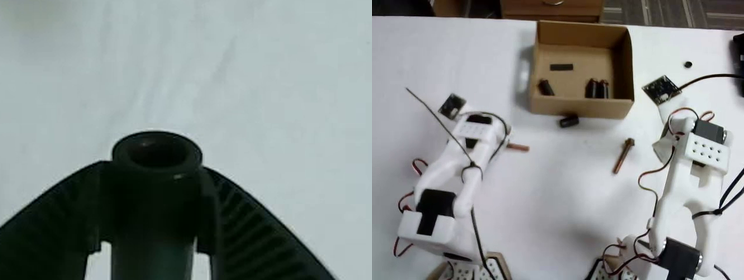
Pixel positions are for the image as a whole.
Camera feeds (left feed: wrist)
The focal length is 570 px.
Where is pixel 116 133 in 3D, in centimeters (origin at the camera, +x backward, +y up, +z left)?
(-19.0, 0.2, 2.3)

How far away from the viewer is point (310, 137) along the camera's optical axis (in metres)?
0.207

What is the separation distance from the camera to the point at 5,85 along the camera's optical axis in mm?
178

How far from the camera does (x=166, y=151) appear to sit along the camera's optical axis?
0.140 m

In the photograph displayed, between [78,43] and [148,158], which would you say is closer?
[148,158]

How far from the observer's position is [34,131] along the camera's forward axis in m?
0.184

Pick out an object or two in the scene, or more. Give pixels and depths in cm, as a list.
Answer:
- upright black sleeve (155, 224): 12.8 cm

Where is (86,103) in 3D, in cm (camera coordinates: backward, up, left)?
(-18.5, 1.2, 3.2)

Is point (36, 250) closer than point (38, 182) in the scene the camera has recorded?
Yes

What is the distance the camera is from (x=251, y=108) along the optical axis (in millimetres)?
198

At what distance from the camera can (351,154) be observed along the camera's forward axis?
0.696ft

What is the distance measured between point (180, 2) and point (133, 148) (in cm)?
6.6

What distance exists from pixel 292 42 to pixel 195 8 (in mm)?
37

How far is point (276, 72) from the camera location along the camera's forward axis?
0.197 m

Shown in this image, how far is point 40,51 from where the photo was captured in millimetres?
177

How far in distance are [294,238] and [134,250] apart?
1.54 inches

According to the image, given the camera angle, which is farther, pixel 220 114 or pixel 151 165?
pixel 220 114

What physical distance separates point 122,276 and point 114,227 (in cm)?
1.3
